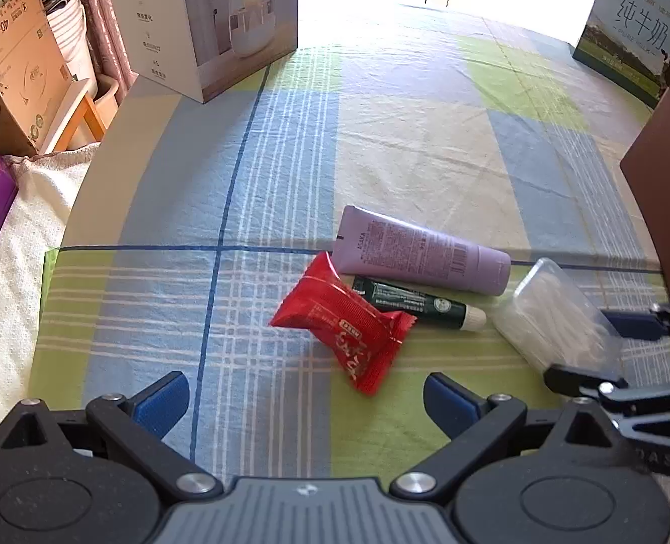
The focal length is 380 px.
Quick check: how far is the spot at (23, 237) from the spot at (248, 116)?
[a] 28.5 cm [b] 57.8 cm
[b]

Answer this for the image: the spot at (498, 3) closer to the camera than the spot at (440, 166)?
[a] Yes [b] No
[b]

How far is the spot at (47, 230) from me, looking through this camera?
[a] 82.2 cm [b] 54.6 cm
[b]

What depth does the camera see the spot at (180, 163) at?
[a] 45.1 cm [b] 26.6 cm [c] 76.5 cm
[b]

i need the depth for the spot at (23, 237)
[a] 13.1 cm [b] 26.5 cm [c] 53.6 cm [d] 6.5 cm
[c]

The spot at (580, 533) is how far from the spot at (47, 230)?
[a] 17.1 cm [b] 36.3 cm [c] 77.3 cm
[c]

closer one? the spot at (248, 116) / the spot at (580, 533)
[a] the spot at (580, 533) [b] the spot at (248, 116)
[a]

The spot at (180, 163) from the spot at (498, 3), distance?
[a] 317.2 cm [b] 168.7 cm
[b]

